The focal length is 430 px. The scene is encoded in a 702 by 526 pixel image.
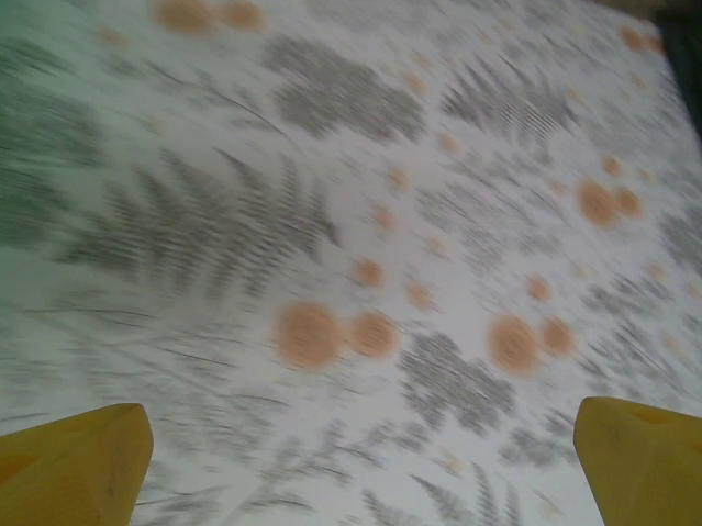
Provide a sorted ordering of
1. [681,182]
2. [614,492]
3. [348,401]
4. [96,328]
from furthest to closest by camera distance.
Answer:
1. [681,182]
2. [348,401]
3. [96,328]
4. [614,492]

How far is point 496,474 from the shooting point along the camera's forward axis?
0.856 feet

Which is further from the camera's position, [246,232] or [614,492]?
[246,232]

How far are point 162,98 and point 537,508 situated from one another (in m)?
0.35

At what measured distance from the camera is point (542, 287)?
0.32m

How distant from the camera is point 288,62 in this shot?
0.31m

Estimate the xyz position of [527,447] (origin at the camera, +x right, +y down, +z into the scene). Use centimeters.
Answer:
(11.5, 12.0, 27.4)

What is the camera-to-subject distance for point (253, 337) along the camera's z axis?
9.44 inches

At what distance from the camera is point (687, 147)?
0.46m

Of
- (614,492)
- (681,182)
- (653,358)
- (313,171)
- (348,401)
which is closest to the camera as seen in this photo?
(614,492)

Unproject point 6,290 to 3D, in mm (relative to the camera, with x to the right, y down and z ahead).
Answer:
(-168, 13, 208)

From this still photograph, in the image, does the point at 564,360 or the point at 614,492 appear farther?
the point at 564,360

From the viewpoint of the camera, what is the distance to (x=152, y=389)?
215 mm

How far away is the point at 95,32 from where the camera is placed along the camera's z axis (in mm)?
269

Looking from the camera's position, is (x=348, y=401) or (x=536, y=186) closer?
(x=348, y=401)

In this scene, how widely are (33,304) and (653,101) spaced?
0.59 meters

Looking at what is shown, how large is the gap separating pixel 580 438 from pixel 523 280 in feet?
0.80

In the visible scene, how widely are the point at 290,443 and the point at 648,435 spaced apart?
0.19 m

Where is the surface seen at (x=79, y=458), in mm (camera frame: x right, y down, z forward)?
(-46, 33, 72)

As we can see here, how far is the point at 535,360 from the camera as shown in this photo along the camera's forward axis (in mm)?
299

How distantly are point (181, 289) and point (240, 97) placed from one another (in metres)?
0.14

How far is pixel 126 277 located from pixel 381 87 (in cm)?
23.2

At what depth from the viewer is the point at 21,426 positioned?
193 mm
